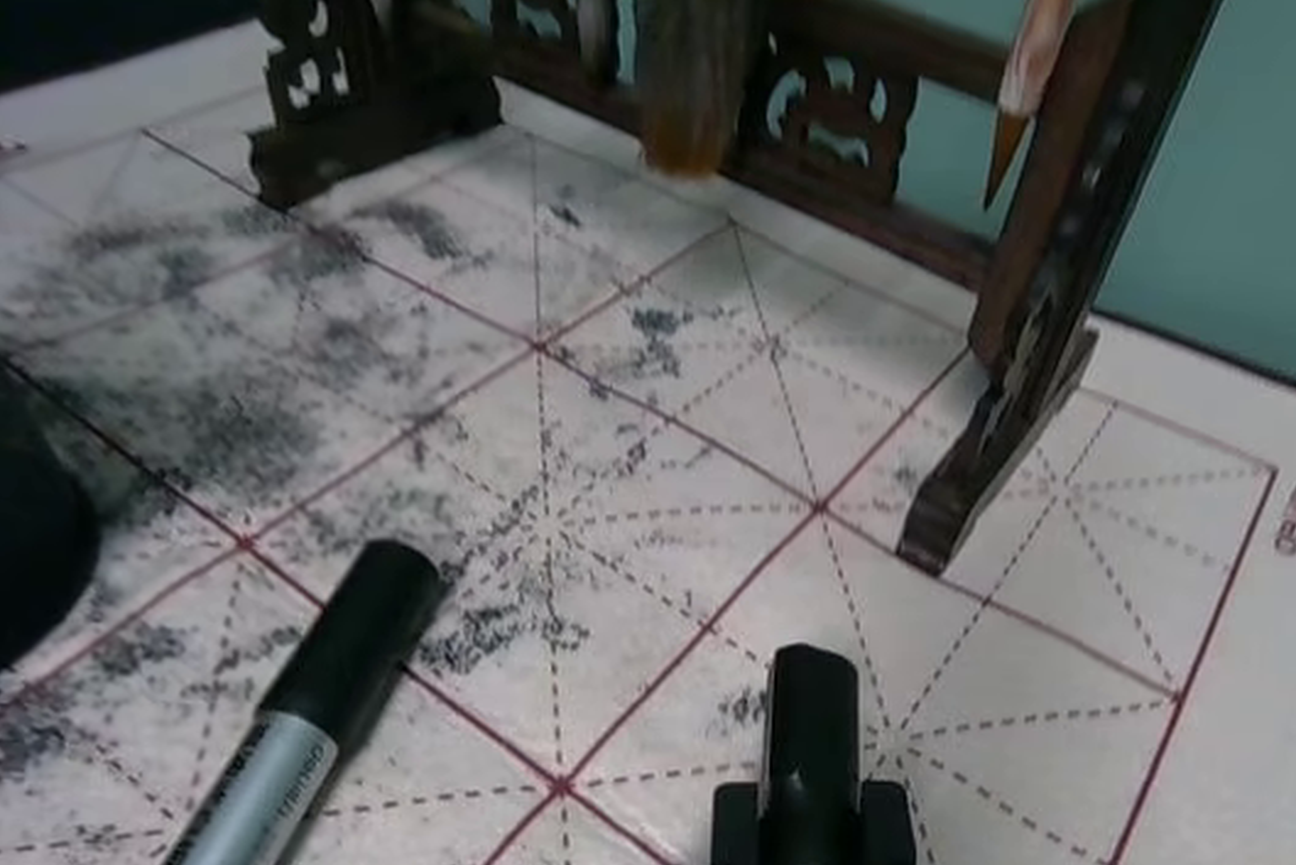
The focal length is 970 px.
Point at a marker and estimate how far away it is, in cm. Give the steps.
Location: (233, 827)
Endpoints: (200, 812), (279, 862)
Size in the image = √((279 − 200)² + (862 − 812)²) = 93 px
Actual size ≈ 1.6 cm
Depth = focal length × actual size ÷ size in the image = 970 × 1.6 ÷ 93 = 16.7 cm
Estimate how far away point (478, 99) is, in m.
0.366
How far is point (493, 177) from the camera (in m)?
0.352
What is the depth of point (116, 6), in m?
0.407
